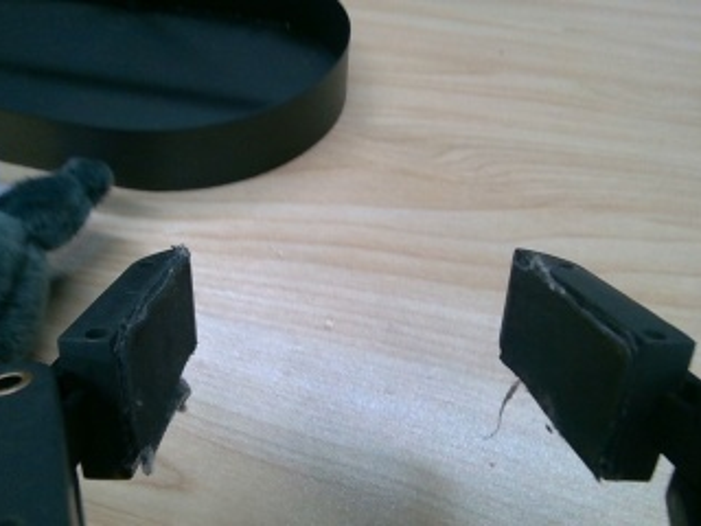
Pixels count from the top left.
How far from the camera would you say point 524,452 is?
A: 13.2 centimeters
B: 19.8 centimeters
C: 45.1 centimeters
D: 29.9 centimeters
A
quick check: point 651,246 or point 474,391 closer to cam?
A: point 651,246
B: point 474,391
B
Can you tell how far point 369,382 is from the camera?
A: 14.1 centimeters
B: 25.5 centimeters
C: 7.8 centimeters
A
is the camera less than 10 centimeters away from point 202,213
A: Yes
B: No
B
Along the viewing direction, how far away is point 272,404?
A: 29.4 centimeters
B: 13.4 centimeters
B
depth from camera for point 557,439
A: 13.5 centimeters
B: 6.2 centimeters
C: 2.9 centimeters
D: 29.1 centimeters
A
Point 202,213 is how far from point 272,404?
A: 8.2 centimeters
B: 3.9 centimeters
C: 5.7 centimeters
A
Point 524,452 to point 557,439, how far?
1.1 centimeters
